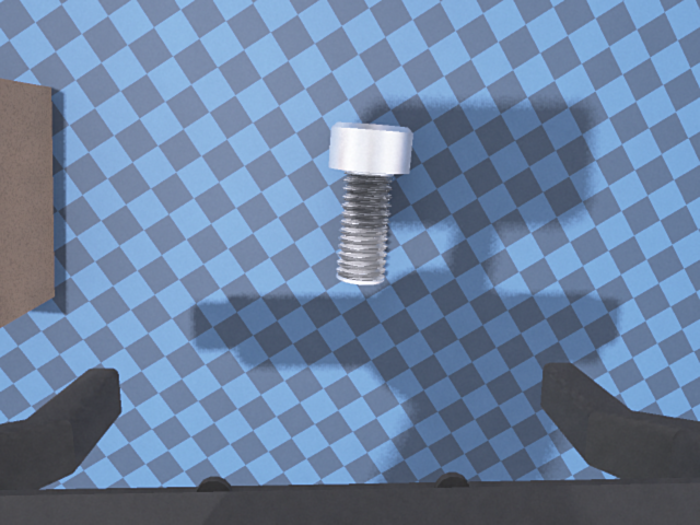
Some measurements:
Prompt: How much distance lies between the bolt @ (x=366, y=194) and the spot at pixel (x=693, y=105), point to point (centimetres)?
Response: 14.1 cm

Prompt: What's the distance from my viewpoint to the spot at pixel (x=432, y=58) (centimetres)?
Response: 23.2 cm

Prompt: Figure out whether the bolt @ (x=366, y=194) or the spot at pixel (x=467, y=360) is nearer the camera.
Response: the bolt @ (x=366, y=194)

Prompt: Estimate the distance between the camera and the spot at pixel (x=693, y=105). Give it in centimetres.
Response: 24.0 cm

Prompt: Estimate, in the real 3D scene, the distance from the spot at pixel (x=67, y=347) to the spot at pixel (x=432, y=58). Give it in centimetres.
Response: 19.4 cm

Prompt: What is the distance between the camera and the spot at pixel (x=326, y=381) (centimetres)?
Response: 25.9 cm

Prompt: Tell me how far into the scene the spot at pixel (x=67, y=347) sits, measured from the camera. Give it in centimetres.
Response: 25.2 cm

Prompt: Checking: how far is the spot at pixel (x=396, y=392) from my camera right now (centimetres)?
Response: 26.2 cm

